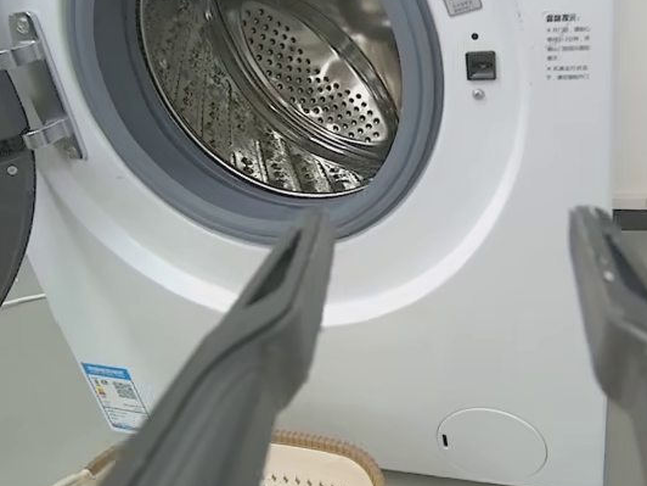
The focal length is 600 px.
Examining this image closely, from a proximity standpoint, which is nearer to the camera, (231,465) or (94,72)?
(231,465)

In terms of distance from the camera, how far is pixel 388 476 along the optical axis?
2.401 ft

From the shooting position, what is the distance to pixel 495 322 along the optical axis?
20.94 inches

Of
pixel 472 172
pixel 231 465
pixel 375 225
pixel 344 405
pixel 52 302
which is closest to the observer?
pixel 231 465

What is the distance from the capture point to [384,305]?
0.577 meters

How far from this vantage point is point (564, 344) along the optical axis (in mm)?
516

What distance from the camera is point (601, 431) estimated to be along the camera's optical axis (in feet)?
1.836

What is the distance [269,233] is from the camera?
0.595 metres

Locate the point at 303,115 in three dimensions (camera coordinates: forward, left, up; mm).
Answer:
(950, 32, 202)

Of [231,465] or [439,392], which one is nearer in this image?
[231,465]

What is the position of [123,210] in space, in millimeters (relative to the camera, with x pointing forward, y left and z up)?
(659, 200, 36)

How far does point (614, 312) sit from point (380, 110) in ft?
2.730

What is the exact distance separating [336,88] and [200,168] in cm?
32.4

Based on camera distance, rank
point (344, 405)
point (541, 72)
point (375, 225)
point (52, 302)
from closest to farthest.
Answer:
1. point (541, 72)
2. point (375, 225)
3. point (344, 405)
4. point (52, 302)

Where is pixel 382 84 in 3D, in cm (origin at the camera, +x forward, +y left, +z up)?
(85.1, -8.2, 22.9)

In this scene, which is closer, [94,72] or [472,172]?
[472,172]

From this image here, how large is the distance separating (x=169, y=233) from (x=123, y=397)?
269mm

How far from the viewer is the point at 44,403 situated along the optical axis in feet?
3.311

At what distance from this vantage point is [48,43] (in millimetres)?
587

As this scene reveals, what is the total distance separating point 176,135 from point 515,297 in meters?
0.388

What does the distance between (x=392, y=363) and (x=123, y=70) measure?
385 mm

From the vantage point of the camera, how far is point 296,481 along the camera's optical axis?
0.638 meters

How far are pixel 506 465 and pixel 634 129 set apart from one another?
63.6 cm
